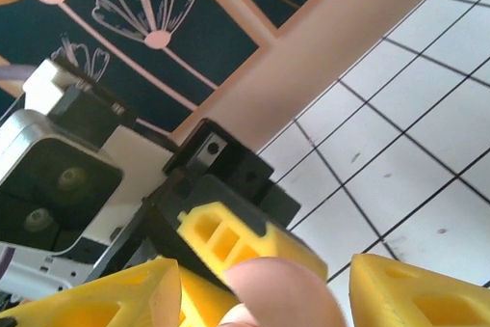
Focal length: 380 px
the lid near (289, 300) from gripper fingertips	0.3 in.
